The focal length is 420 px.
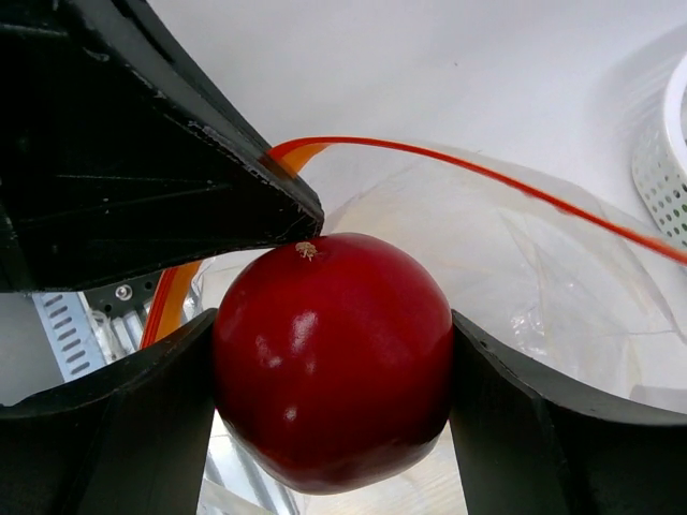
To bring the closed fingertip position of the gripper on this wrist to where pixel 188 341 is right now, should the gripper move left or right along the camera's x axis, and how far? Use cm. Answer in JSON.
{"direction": "left", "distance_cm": 3.6}

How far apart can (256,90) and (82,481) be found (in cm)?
38.1

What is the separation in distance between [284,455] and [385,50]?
1.232 feet

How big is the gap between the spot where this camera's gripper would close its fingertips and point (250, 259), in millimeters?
230

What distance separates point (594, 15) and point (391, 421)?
17.09 inches

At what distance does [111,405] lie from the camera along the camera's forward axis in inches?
2.80

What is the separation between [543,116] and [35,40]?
381 millimetres

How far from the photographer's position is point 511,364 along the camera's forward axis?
95 millimetres

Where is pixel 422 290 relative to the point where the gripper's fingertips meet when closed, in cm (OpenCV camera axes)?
(2.5, -1.2, -3.5)

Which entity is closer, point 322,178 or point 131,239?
point 131,239

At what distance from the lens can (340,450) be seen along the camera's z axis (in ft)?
0.331

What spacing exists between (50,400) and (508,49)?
1.386 feet

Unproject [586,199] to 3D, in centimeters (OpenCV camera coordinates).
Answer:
(20.3, -5.2, 34.8)

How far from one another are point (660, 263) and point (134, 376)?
0.390 m

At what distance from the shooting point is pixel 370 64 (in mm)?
384

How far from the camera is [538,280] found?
341 millimetres

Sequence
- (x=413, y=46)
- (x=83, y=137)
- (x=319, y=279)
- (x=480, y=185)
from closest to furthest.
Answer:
1. (x=83, y=137)
2. (x=319, y=279)
3. (x=480, y=185)
4. (x=413, y=46)

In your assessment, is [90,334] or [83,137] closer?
[83,137]

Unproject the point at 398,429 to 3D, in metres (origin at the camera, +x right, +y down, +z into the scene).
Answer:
(0.014, 0.041, 0.103)

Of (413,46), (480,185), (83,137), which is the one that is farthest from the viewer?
(413,46)

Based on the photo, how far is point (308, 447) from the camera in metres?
0.100

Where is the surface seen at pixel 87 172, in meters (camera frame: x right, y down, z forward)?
(-0.056, -0.020, 0.091)

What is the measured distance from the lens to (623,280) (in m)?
0.335

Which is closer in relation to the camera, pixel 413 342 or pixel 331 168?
pixel 413 342

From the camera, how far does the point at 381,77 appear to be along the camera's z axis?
38.1 centimetres

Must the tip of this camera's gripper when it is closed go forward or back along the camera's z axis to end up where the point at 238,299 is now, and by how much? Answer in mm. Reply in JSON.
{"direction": "back", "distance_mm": 38}

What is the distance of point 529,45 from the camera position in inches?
14.76
